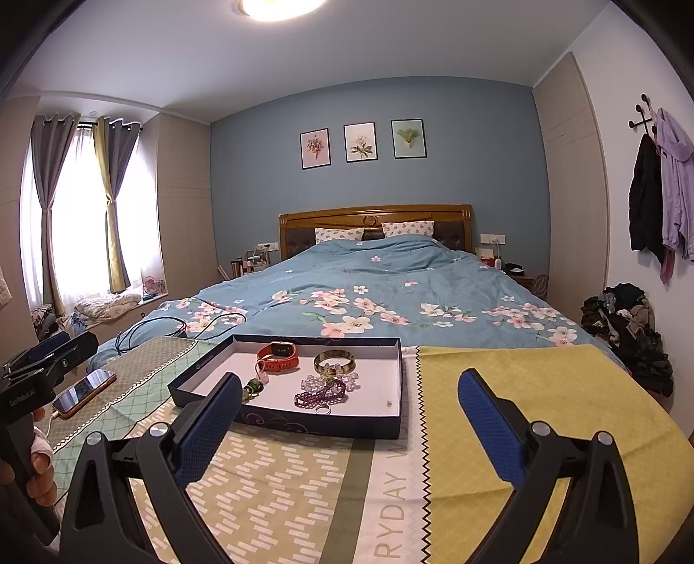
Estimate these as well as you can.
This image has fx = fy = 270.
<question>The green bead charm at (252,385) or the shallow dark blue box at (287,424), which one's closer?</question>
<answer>shallow dark blue box</answer>
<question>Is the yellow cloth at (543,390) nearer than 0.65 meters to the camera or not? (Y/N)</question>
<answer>Y</answer>
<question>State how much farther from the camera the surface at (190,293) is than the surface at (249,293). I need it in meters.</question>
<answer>1.20</answer>
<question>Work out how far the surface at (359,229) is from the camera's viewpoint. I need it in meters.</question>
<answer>2.26</answer>
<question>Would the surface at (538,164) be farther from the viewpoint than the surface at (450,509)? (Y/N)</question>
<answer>Y</answer>
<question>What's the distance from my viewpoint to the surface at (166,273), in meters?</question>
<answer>2.15</answer>
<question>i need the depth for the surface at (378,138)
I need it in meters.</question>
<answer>2.15</answer>
